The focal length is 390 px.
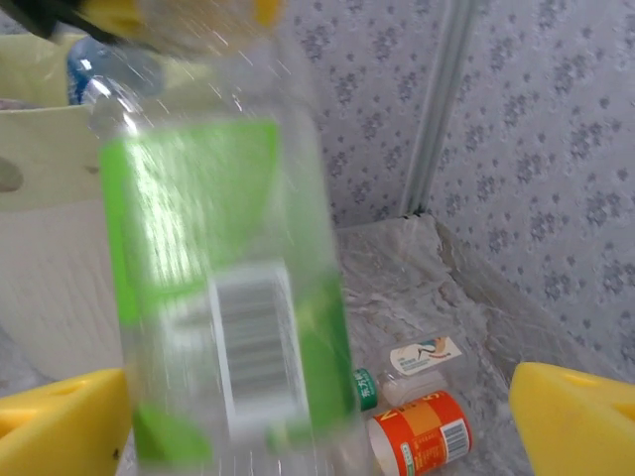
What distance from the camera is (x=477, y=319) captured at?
1.732 feet

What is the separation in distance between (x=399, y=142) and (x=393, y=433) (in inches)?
20.35

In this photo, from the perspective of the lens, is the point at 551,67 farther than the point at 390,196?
No

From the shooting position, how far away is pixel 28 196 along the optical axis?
270mm

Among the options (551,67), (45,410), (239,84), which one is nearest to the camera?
(45,410)

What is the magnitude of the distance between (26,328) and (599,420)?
44.6 cm

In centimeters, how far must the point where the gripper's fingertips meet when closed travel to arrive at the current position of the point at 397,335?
42.5

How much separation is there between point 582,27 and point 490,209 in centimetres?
27.2

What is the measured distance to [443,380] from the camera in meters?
0.396

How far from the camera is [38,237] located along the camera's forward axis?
0.295 meters

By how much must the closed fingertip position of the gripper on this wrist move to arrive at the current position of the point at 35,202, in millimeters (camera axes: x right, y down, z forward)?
(-204, -61, 181)

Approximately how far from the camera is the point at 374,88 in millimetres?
626

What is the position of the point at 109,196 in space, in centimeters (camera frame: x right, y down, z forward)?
(-4.8, -0.9, 8.8)

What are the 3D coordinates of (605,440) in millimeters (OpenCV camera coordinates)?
(49, 34, 65)

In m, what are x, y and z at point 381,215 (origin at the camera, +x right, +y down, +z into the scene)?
(0.128, -0.047, 0.796)

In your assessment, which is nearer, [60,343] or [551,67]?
[60,343]

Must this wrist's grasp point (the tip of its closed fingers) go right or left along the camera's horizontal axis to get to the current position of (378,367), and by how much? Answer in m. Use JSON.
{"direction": "right", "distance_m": 0.069}

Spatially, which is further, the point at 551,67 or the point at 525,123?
the point at 525,123

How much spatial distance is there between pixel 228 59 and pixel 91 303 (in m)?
0.331

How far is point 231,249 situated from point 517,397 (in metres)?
0.076

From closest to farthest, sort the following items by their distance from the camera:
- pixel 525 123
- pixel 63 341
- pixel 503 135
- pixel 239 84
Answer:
pixel 239 84, pixel 63 341, pixel 525 123, pixel 503 135

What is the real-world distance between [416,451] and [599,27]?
1.641ft

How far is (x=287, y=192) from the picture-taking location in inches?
3.47

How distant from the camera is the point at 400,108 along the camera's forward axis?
26.26 inches

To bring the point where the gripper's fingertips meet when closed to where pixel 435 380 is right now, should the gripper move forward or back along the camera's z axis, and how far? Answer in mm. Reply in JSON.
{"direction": "forward", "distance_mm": 298}

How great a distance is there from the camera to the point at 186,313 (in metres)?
0.079

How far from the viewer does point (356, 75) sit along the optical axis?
60.0 cm
